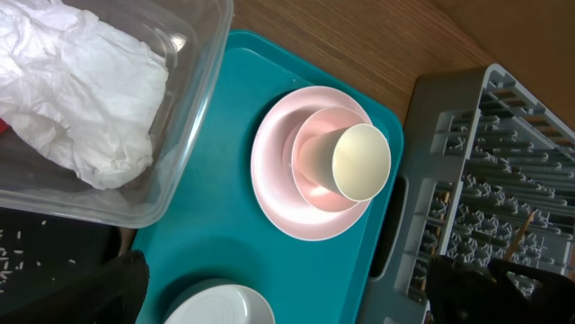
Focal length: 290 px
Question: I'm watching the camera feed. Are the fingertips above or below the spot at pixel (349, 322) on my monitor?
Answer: In the picture, the fingertips are above the spot at pixel (349, 322).

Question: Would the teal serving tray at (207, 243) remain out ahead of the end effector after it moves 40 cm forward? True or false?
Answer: False.

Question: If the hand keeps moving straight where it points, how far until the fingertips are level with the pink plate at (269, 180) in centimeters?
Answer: Approx. 22.0 cm.

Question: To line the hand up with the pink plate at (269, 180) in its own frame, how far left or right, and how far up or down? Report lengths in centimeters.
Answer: To line the gripper up with the pink plate at (269, 180) in its own frame, it should move 2.2 cm to the left and 9.3 cm down.

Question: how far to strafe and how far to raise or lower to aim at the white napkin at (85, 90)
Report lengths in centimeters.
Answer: The move is 15.9 cm to the left and 2.3 cm up.

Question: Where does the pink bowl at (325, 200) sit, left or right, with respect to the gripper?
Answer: right

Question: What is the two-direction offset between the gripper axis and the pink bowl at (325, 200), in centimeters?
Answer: Aligning the claw with the pink bowl at (325, 200) in the end effector's frame takes 4.2 cm to the right and 11.1 cm down.

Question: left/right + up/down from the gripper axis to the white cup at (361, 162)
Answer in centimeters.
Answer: To center the white cup at (361, 162) on the tool axis, the gripper moves 7.3 cm to the right and 5.5 cm down.

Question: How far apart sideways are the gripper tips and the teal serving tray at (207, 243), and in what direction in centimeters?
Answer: 8.8 cm to the left to line up with the teal serving tray at (207, 243).

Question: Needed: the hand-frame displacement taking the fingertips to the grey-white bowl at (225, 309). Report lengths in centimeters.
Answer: Roughly 7.1 cm to the left, 21.7 cm down and 14.9 cm forward.

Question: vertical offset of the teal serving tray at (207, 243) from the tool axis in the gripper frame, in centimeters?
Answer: The up/down offset of the teal serving tray at (207, 243) from the tool axis, in gripper coordinates, is 14.5 cm down.

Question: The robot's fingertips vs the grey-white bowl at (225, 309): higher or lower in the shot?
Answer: In the shot, the robot's fingertips appear higher than the grey-white bowl at (225, 309).

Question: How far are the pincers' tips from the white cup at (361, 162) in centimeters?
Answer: Approximately 21.2 cm.

